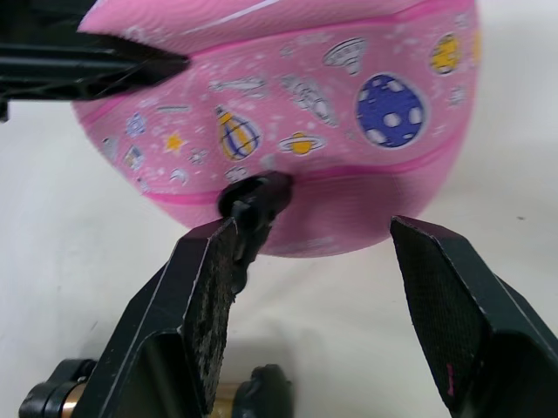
Question: What depth does the camera see point [176, 54] at, in centimeters?
Answer: 12

Question: Point [198, 21] — depth, in centimeters?
Answer: 10

Question: please estimate depth for point [369, 191]
[centimeters]
Answer: 12

Question: For point [200, 259] and point [293, 185], whose distance to the camera is larger?
Answer: point [293, 185]

Question: Along the optical axis, what's the offset from point [248, 88] to point [318, 363], in centimeters?
Answer: 6

